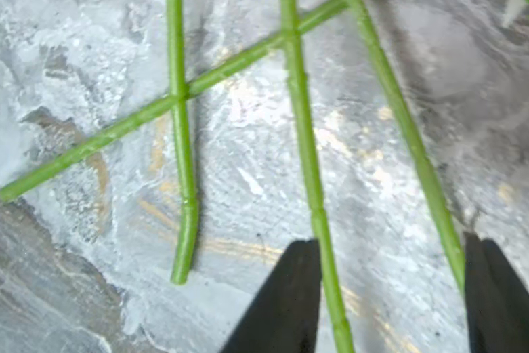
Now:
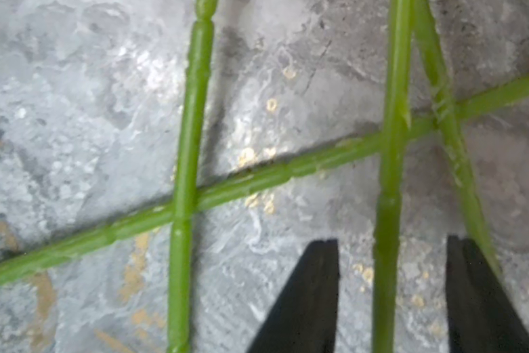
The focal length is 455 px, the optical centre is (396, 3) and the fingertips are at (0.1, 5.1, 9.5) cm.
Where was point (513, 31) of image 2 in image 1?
out of view
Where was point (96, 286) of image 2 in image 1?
[134, 165]
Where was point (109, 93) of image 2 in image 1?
[128, 19]
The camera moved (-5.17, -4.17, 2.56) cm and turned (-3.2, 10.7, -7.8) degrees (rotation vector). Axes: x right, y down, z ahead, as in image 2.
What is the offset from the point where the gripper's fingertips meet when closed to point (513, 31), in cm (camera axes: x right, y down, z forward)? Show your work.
In image 1: out of view, so can't triangulate
Estimated depth ≈ 12.0 cm
Right of the camera = (x - centre x) * depth / focal length = (513 - 396) * 12.0 / 455 = 3.1 cm
Down from the camera = (y - centre y) * depth / focal length = (31 - 3) * 12.0 / 455 = 0.7 cm
From the fingertips = (right, down, depth) - fingertips = (3.1, 0.7, 12.0) - (0.1, 5.1, 9.5) = (3.0, -4.4, 2.5) cm
If I closed now, would that point be between the fingertips? no
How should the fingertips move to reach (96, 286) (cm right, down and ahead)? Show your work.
In image 1: (134, 165)
Lens distortion: small
With the camera's turn undone = (134, 165) rotated by (3.2, -10.7, 7.8) degrees = (-10, 110)
Shift in y = 110 - 286 = -176 px
Pixels from centre = 110 - 3 = 107 px
Depth = (focal length * move down - pixels from centre * move ahead) / shift = (455 * (-4.17) - 107 * 2.56) / (-176) = (-1897.35 - 273.92) / (-176) = -2171.27 / (-176) = 12.3 cm
Right of the camera ≈ -8.1 cm
Down from the camera ≈ 7.2 cm
From the fingertips = (right, down, depth) - fingertips = (-8.1, 7.2, 12.3) - (0.1, 5.1, 9.5) = (-8.2, 2.1, 2.8) cm
If I closed now, would that point be between the fingertips? no
